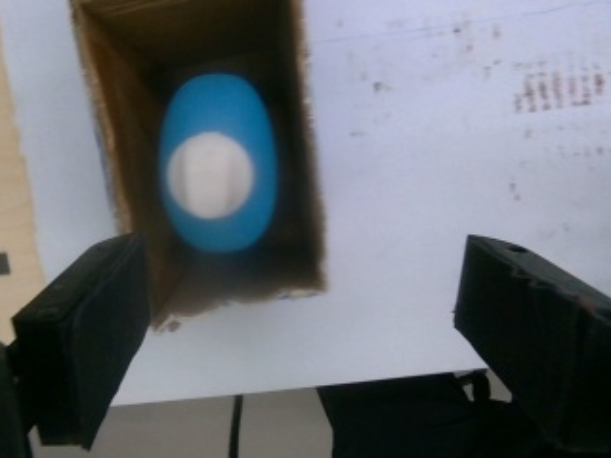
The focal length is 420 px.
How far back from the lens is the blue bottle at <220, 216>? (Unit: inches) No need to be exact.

The distance between the lens and the blue bottle at <220, 216> is 6 inches.

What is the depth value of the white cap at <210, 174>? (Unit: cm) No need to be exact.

Relative to the camera, the white cap at <210, 174> sits at a depth of 15 centimetres.

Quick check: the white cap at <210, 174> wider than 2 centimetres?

yes

